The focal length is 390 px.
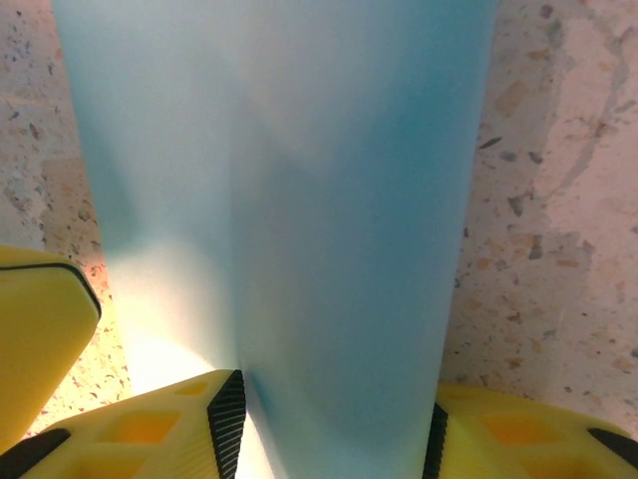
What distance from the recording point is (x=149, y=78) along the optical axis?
7.7cm

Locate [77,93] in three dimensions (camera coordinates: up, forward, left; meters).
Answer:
(0.033, 0.085, 0.054)

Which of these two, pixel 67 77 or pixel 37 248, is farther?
pixel 37 248

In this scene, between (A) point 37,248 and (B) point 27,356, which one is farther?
(A) point 37,248

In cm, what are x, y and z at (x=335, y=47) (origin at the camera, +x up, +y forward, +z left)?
(3.2, 6.3, -0.2)

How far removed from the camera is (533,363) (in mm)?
77

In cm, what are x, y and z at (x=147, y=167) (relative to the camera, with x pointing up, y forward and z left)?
(1.7, 8.5, 3.8)

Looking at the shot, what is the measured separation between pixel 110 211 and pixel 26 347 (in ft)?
0.122

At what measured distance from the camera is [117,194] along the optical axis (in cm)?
9.1

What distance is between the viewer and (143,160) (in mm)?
85

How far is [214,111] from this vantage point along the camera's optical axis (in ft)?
0.247

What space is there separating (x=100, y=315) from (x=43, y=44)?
0.197 ft

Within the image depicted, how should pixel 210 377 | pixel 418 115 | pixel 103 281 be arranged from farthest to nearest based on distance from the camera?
pixel 103 281 > pixel 210 377 > pixel 418 115

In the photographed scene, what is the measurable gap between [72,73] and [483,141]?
8.6cm

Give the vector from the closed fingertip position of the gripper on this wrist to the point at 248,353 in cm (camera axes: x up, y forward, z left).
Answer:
(0.8, 0.1, 1.9)

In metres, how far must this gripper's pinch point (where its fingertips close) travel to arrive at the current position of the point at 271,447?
0.025

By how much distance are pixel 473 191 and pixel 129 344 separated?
0.099 meters

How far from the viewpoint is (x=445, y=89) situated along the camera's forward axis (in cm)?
6.0

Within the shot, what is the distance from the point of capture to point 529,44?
59 millimetres

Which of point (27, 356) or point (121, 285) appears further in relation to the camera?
point (121, 285)

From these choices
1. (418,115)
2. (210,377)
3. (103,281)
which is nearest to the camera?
(418,115)

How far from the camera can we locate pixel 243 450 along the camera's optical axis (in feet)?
0.349

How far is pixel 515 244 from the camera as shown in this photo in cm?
7.0

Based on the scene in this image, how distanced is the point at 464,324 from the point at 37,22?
109 millimetres

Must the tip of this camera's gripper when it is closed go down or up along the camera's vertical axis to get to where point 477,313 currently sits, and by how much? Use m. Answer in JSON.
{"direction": "up", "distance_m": 0.021}

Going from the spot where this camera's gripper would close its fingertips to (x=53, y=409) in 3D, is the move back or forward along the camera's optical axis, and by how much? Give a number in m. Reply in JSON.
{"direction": "forward", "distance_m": 0.042}
